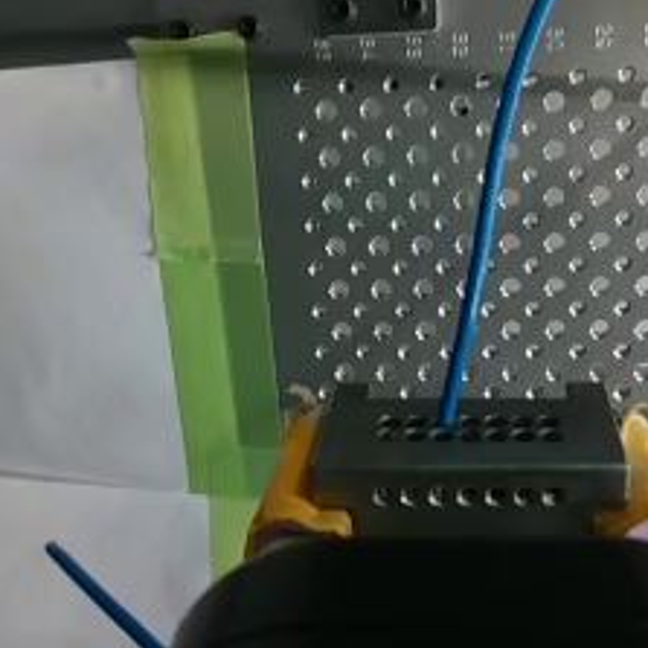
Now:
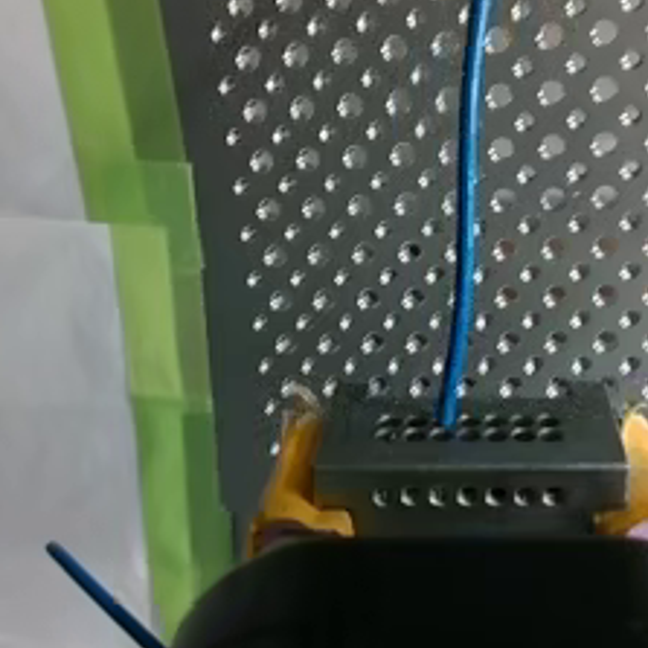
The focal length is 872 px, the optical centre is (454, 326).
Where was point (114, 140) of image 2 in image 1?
[222, 427]
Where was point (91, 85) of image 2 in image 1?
[206, 383]
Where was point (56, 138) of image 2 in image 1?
[170, 422]
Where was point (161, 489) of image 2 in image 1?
out of view
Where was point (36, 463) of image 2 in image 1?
out of view
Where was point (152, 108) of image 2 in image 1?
[259, 404]
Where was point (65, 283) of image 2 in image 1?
[163, 539]
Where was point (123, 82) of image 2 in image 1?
[235, 382]
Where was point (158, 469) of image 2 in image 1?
out of view
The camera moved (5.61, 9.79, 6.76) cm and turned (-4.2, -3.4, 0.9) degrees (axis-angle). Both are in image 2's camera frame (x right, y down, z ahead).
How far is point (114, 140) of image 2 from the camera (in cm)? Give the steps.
Same point in image 1: (222, 427)
Lens distortion: small
Without the rotation = (222, 427) rotated by (4.2, 3.4, -0.9) degrees = (279, 365)
Disparity in y = 365 - 140 = 225 px
Pixels from centre = 365 - 326 = 39 px
Depth = (focal length * move down - pixels from centre * move ahead) / disparity = (872 * 9.79 - 39 * 6.76) / 225 = (8536.88 - 263.64) / 225 = 8273.24 / 225 = 36.8 cm
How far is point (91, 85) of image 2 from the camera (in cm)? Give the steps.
Same point in image 1: (206, 383)
Lens distortion: small
Without the rotation = (206, 383) rotated by (4.2, 3.4, -0.9) degrees = (262, 322)
Disparity in y = 322 - 85 = 237 px
Pixels from centre = 322 - 326 = -4 px
Depth = (focal length * move down - pixels from centre * move ahead) / disparity = (872 * 9.79 - (-4) * 6.76) / 237 = (8536.88 - (-27.04)) / 237 = 8563.92 / 237 = 36.1 cm
